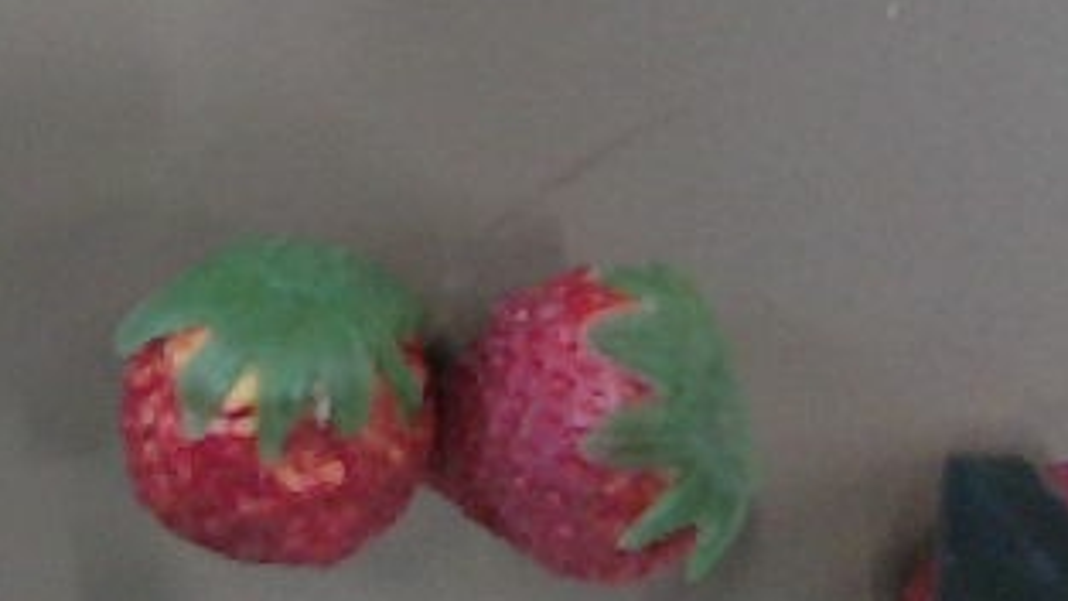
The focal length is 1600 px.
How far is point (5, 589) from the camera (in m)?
0.177
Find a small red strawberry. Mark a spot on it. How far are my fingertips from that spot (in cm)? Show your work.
Where the fingertips would meet: pixel (455, 505), depth ≈ 15.9 cm
Small red strawberry: pixel (598, 449), depth ≈ 15.1 cm
Ahead = object depth − fingertip depth = 15.1 − 15.9 = -0.8 cm
Right of the fingertips ≈ 1.3 cm
Down from the fingertips ≈ -0.7 cm
Distance = √(ahead² + right² + down²) = √((-0.8)² + 1.3² + (-0.7)²) = 1.7 cm
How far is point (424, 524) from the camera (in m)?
0.183
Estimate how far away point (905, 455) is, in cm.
19.0
